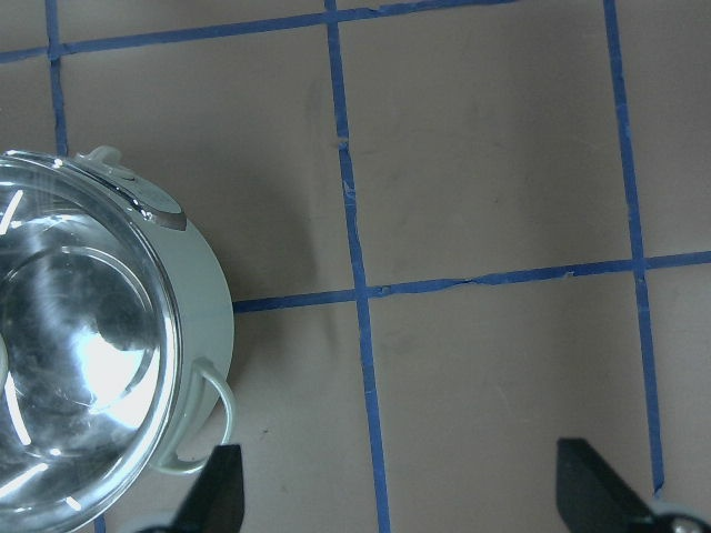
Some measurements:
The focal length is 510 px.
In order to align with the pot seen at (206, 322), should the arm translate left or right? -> left
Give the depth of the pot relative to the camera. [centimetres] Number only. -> 34.9
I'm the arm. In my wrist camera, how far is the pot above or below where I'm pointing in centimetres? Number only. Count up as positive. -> 0.3
